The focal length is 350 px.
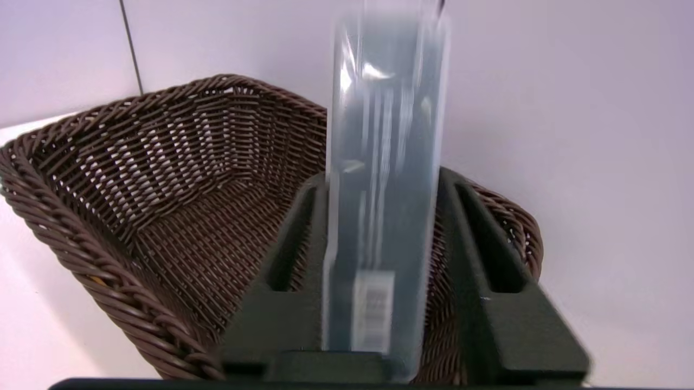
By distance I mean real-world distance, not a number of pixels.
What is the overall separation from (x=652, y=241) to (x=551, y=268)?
6.2 cm

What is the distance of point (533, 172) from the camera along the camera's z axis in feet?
0.75

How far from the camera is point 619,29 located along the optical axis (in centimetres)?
17.2

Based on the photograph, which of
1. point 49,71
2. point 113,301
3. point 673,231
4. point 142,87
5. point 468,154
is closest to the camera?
point 113,301

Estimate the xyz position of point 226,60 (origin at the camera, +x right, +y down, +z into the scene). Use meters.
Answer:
(-0.130, -0.148, 0.371)

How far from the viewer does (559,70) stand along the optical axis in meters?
0.20

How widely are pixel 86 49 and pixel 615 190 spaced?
0.53m

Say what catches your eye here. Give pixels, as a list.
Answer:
- case (383, 183)

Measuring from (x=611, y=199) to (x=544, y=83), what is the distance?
3.12 inches

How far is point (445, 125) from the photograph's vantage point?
0.25 m

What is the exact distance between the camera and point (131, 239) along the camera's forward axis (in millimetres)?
300

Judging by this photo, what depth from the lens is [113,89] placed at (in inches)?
17.57

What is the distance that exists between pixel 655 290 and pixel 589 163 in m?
0.09

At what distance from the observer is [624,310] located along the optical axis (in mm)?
231

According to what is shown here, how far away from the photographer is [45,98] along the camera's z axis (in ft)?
1.31

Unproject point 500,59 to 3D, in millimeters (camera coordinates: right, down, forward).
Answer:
(90, -85, 211)

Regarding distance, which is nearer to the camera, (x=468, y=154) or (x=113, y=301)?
(x=113, y=301)

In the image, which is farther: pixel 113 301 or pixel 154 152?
pixel 154 152
